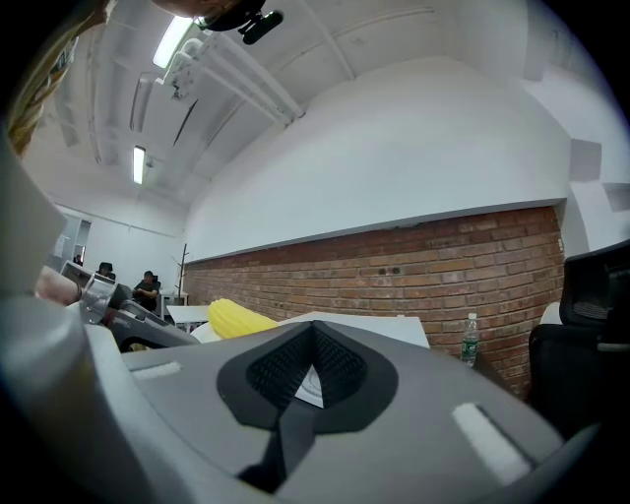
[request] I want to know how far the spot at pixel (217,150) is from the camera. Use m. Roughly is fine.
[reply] 1.9
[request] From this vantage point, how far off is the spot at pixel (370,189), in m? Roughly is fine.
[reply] 0.7
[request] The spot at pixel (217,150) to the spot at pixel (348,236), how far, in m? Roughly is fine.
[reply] 2.5
